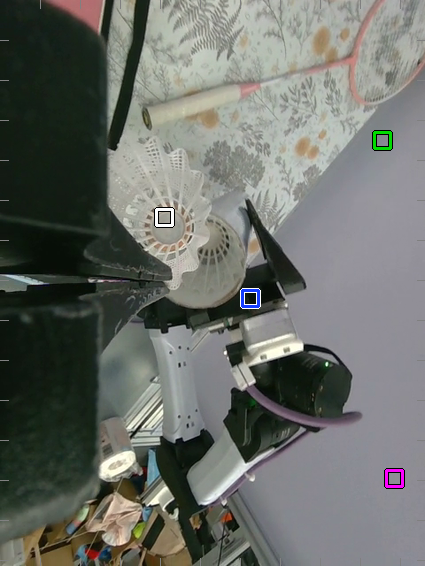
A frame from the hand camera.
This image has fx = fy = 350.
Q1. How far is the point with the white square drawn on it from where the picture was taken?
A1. Roughly 167 millimeters.

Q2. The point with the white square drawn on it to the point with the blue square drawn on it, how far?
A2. Roughly 216 millimeters.

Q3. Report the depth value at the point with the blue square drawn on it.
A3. Roughly 368 millimeters.

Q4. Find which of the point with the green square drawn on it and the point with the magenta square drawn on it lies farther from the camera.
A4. The point with the green square drawn on it.

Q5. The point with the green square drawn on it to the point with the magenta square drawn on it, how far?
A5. Roughly 709 millimeters.

